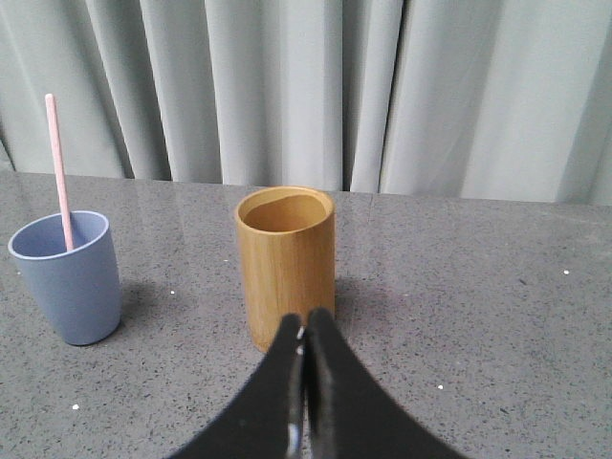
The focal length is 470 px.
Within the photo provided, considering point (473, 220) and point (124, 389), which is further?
point (473, 220)

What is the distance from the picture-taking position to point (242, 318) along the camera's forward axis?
45.1cm

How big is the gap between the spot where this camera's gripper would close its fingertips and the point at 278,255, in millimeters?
230

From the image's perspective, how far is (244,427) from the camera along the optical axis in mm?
67

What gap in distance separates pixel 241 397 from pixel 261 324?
31.9cm

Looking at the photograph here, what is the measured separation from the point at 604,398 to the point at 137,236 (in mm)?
509

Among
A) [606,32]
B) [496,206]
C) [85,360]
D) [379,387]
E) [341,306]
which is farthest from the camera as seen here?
[496,206]

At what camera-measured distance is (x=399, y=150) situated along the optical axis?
0.644m

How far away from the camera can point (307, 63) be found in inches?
24.22

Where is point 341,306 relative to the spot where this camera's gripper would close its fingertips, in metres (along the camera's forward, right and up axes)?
(0.347, 0.035, -0.055)

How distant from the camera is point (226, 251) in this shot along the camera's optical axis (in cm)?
55.8

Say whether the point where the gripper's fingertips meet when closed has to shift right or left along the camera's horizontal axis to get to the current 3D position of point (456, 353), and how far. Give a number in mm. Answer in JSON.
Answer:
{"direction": "right", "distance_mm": 129}

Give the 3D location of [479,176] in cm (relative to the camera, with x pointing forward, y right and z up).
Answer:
(68.5, 25.6, 6.1)

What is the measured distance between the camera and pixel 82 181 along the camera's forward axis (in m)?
0.743

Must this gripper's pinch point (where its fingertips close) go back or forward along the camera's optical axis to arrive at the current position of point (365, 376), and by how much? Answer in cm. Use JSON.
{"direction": "back", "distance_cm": 3.4}

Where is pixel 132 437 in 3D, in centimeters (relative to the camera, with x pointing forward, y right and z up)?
(34.4, -12.3, -15.8)

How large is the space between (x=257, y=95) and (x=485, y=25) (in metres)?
0.308

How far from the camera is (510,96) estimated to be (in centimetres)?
61.3

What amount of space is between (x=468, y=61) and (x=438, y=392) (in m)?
0.420

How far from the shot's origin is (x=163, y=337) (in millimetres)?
434

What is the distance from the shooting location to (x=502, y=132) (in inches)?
25.22

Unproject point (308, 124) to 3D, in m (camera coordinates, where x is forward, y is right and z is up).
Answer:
(0.656, 0.007, 0.131)

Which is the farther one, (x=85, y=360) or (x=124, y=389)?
(x=85, y=360)

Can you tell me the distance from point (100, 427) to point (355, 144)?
46.8cm

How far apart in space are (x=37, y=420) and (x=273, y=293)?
7.93 inches

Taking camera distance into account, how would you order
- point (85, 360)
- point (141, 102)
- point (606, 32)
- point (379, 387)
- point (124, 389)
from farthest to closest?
point (141, 102) > point (606, 32) > point (85, 360) > point (124, 389) > point (379, 387)

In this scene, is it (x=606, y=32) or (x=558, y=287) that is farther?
(x=606, y=32)
